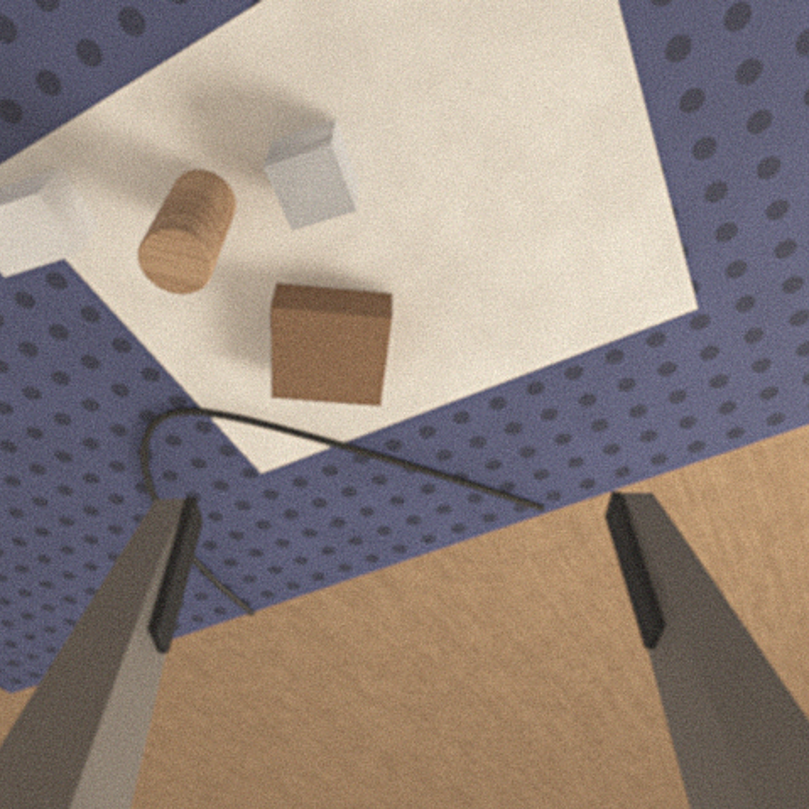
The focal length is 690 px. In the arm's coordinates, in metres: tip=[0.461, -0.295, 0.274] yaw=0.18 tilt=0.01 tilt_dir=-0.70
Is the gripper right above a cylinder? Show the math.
Cylinder: at (188, 232)
Where the gripper would land: (393, 100)
Error right in the image ≈ -0.100 m
Error up in the image ≈ -0.037 m
Image right, in the arm's axes = (cos(yaw), sin(yaw)) = (cos(0.18), sin(0.18)) = (0.984, 0.179)
Image up, in the arm's axes = (-sin(yaw), cos(yaw)) = (-0.179, 0.984)
Move = error right · image right + error up · image up = -0.100 · (0.984, 0.179) + (-0.037) · (-0.179, 0.984) = (-0.092, -0.054) m
Target = tip + move = (0.461, -0.295) + (-0.092, -0.054) = (0.369, -0.349) m
Distance to move = √((-0.092)² + (-0.054)²) = 0.107 m
Lined up (within 0.02 m)? 0.107 ≥ 0.02, so no
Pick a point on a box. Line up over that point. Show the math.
Box: at (330, 343)
Where the gripper would land: (393, 100)
Error right in the image ≈ -0.042 m
Error up in the image ≈ -0.134 m
Image right, in the arm's axes = (cos(yaw), sin(yaw)) = (cos(0.18), sin(0.18)) = (0.984, 0.179)
Image up, in the arm's axes = (-sin(yaw), cos(yaw)) = (-0.179, 0.984)
Move = error right · image right + error up · image up = -0.042 · (0.984, 0.179) + (-0.134) · (-0.179, 0.984) = (-0.017, -0.139) m
Target = tip + move = (0.461, -0.295) + (-0.017, -0.139) = (0.444, -0.434) m
Distance to move = √((-0.017)² + (-0.139)²) = 0.140 m
Already lined up (within 0.02 m)? 0.140 ≥ 0.02, so no
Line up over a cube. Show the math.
Cube: at (313, 174)
Where the gripper would land: (393, 100)
Error right in the image ≈ -0.041 m
Error up in the image ≈ -0.023 m
Image right, in the arm's axes = (cos(yaw), sin(yaw)) = (cos(0.18), sin(0.18)) = (0.984, 0.179)
Image up, in the arm's axes = (-sin(yaw), cos(yaw)) = (-0.179, 0.984)
Move = error right · image right + error up · image up = -0.041 · (0.984, 0.179) + (-0.023) · (-0.179, 0.984) = (-0.036, -0.030) m
Target = tip + move = (0.461, -0.295) + (-0.036, -0.030) = (0.425, -0.325) m
Distance to move = √((-0.036)² + (-0.030)²) = 0.047 m
Already lined up (within 0.02 m)? 0.047 ≥ 0.02, so no
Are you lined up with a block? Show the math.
Block: at (31, 222)
Where the gripper would land: (393, 100)
Error right in the image ≈ -0.195 m
Error up in the image ≈ -0.047 m
Image right, in the arm's axes = (cos(yaw), sin(yaw)) = (cos(0.18), sin(0.18)) = (0.984, 0.179)
Image up, in the arm's axes = (-sin(yaw), cos(yaw)) = (-0.179, 0.984)
Move = error right · image right + error up · image up = -0.195 · (0.984, 0.179) + (-0.047) · (-0.179, 0.984) = (-0.183, -0.081) m
Target = tip + move = (0.461, -0.295) + (-0.183, -0.081) = (0.278, -0.376) m
Distance to move = √((-0.183)² + (-0.081)²) = 0.200 m
Lined up (within 0.02 m)? 0.200 ≥ 0.02, so no
